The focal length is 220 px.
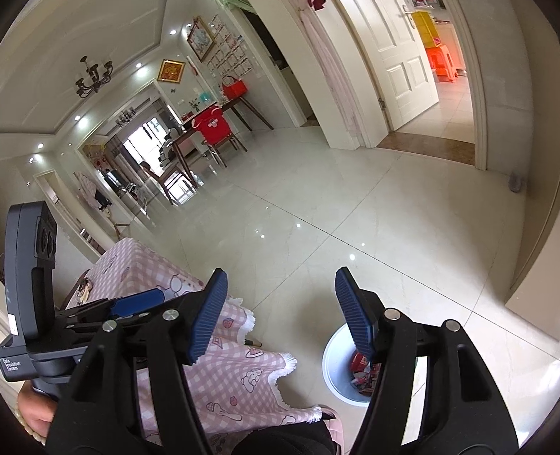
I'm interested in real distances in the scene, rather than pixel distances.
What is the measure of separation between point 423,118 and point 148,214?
413.7 cm

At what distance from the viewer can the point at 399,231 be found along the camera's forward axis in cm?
90.6

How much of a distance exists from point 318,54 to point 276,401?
1.692 metres

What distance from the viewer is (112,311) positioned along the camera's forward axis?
146 millimetres

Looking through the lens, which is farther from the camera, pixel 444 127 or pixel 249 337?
pixel 444 127

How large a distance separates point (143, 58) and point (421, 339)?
4.859 meters

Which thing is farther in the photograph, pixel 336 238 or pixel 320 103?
pixel 320 103

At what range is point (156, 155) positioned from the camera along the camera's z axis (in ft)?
15.519

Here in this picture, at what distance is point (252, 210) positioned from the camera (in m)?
1.672

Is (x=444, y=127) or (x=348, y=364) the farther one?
(x=444, y=127)

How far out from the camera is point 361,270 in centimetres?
88.3

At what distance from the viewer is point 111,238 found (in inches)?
131.34

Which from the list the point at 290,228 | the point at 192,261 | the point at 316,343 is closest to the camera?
the point at 316,343

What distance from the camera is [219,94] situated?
345.0cm

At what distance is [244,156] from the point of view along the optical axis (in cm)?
272.8

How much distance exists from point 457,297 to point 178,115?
4816mm

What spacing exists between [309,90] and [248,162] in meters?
1.283

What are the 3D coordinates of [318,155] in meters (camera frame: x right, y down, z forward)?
(0.326, -0.613, 1.793)

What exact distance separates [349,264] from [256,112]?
2716mm

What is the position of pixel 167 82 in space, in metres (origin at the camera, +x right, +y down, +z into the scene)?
(-2.271, -2.844, 3.287)

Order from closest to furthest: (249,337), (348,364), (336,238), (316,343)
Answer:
(348,364) < (316,343) < (249,337) < (336,238)

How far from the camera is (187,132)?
2613mm

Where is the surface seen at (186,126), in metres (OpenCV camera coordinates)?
(-1.793, -1.906, 3.659)
